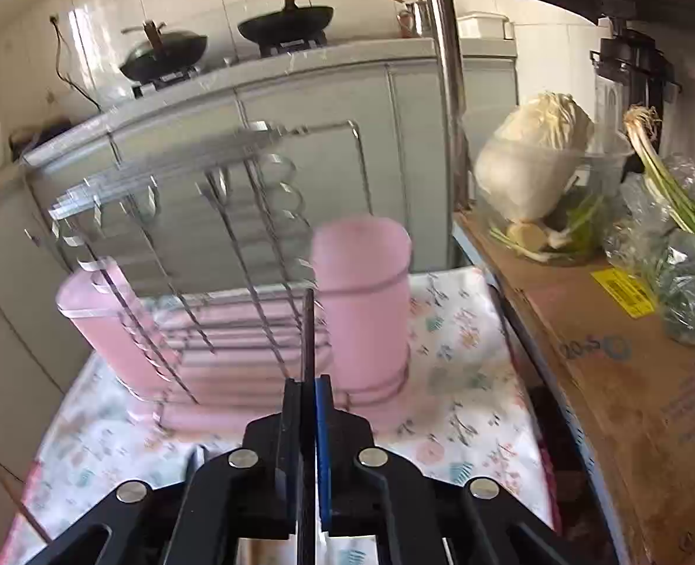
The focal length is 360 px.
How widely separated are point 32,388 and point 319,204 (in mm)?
1043

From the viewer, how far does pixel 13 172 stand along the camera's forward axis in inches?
28.44

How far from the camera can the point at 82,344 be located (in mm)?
1035

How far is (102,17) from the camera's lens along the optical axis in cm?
95.2

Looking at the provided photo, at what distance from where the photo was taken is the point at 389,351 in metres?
0.237

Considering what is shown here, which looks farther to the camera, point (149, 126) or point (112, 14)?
point (112, 14)

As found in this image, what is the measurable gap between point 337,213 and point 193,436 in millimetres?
821

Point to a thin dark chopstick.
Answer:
[308, 330]

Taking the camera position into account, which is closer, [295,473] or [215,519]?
[215,519]

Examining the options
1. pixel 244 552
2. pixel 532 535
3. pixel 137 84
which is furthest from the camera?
pixel 137 84

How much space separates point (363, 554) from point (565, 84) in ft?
3.055

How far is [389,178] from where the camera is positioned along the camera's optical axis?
0.986 metres

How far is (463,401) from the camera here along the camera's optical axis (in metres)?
0.288

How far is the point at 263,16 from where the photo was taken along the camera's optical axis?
2.720 feet

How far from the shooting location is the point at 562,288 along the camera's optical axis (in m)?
0.358

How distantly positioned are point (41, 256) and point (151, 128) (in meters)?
0.582

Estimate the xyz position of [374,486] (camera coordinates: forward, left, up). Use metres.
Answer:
(0.072, -0.007, -0.045)

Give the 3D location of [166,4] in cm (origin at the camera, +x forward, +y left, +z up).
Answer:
(100.0, 68.2, 114.7)
